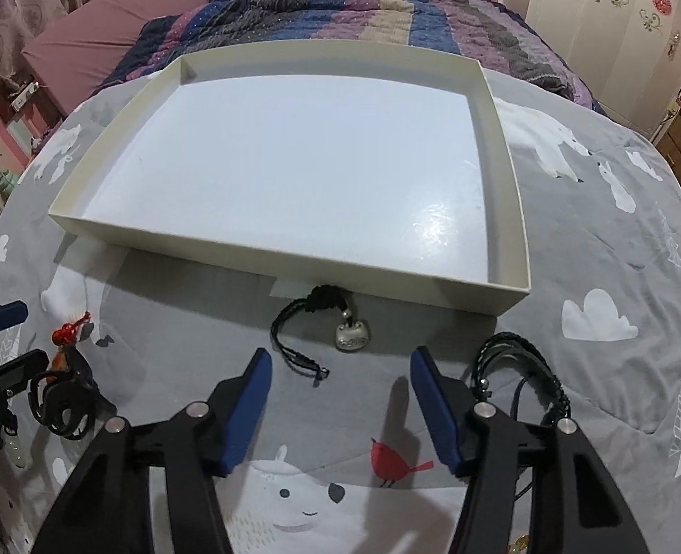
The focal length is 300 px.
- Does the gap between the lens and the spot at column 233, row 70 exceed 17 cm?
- Yes
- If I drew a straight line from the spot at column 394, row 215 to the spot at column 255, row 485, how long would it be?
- 16.4 cm
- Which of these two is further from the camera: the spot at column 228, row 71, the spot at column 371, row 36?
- The spot at column 371, row 36
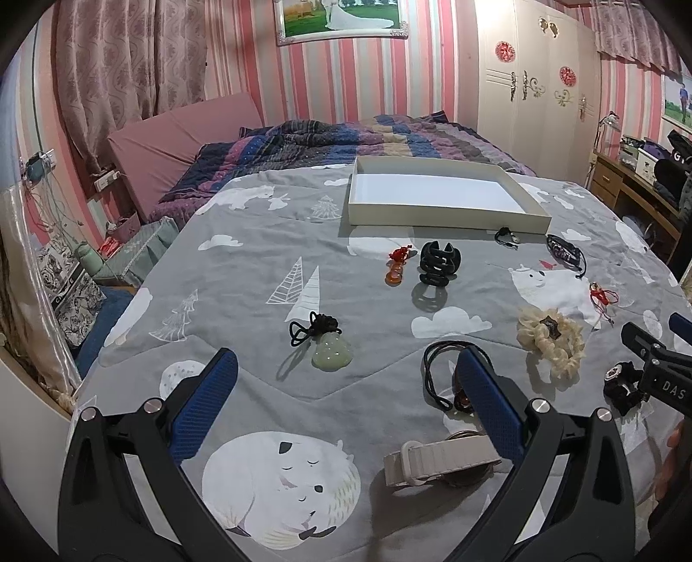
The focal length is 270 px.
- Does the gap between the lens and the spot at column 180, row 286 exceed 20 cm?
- Yes
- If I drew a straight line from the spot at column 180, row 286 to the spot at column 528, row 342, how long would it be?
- 40.8 cm
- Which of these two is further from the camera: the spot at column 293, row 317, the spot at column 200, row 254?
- The spot at column 200, row 254
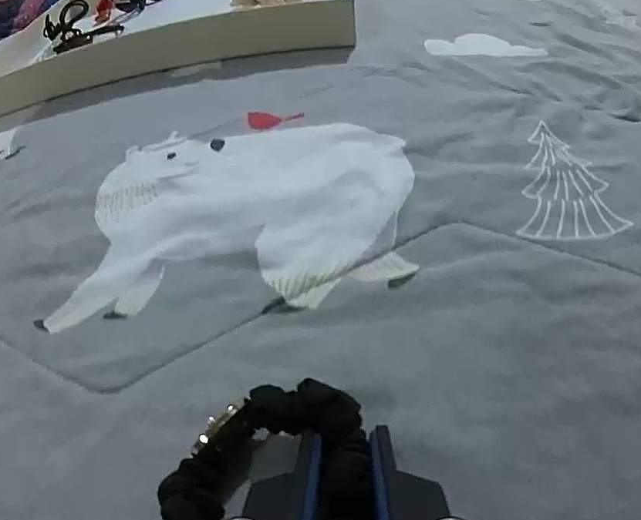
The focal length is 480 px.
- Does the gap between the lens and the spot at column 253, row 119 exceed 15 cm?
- Yes
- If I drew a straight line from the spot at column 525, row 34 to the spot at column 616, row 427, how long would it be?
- 28.5 cm
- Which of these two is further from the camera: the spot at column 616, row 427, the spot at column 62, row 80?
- The spot at column 62, row 80
